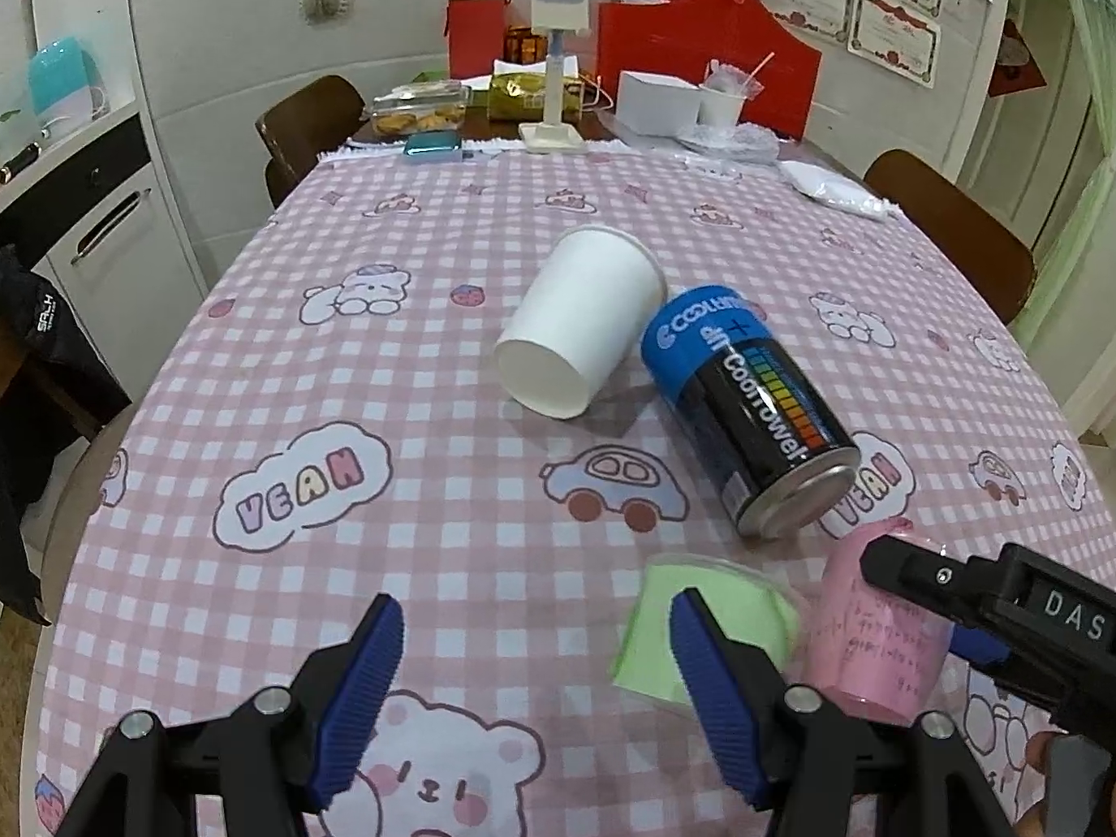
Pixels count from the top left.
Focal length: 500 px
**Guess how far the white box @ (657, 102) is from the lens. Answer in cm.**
54.2cm

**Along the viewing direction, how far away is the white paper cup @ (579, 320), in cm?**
22.2cm

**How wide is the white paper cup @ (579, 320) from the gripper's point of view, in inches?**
2.3in

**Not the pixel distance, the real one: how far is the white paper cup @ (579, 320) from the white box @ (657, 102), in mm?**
570mm

